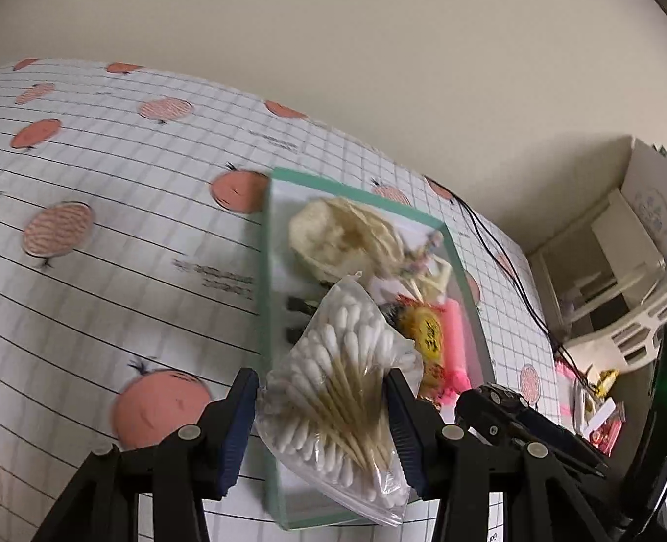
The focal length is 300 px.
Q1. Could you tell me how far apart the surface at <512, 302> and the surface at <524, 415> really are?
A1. Roughly 30.2 centimeters.

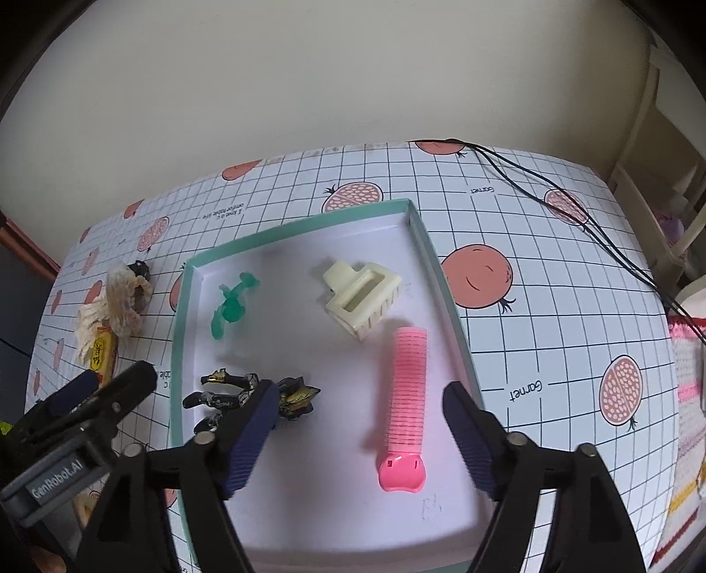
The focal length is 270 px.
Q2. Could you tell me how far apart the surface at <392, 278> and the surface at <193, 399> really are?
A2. Roughly 18.0 centimeters.

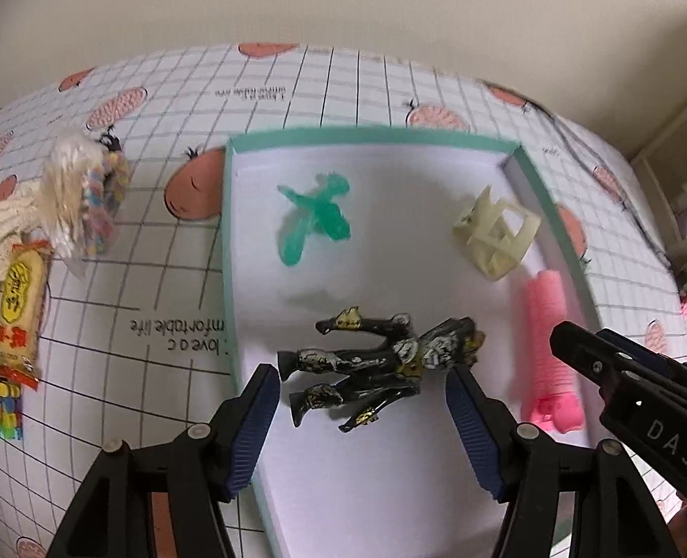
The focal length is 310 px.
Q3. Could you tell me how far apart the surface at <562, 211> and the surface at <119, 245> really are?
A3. Roughly 37.1 centimeters.

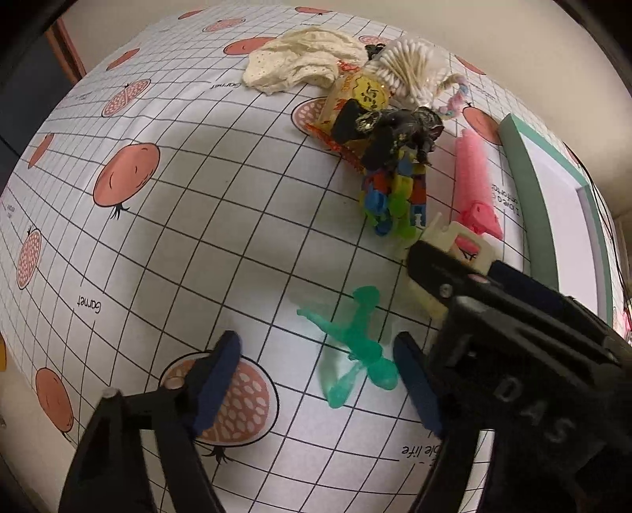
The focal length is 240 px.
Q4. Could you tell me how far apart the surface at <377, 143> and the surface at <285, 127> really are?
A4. Roughly 8.4 centimeters.

